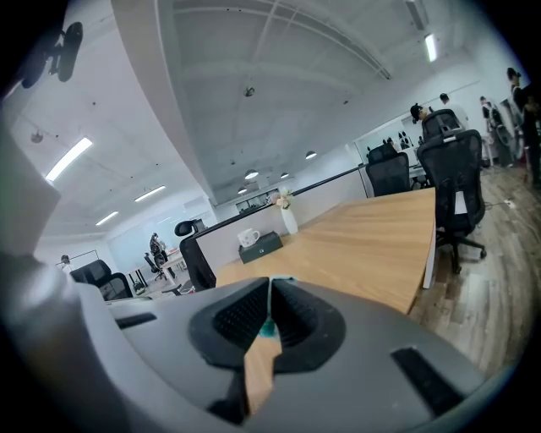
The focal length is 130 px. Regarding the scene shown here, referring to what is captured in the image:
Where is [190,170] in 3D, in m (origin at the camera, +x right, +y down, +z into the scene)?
(-1.537, -0.857, 2.100)

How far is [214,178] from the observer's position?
5.156 m

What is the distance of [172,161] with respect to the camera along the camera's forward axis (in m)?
3.245

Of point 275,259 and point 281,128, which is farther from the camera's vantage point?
point 281,128

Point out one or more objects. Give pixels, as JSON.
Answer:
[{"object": "pouch", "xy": [268, 329]}]

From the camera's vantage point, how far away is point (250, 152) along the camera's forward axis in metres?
4.464

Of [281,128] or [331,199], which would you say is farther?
[281,128]

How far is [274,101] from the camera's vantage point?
2526 millimetres

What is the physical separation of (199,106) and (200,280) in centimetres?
312.9

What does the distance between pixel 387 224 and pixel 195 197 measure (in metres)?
5.468

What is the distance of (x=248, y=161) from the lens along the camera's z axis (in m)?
4.996

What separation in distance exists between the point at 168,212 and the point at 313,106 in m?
6.126

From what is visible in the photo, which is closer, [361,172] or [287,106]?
[361,172]

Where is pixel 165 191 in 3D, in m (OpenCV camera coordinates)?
(-4.141, -0.938, 4.064)

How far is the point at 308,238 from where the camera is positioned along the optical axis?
67.1 centimetres

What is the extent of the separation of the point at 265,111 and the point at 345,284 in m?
3.824

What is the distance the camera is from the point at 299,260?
0.487m

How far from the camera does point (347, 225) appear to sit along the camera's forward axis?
0.605m
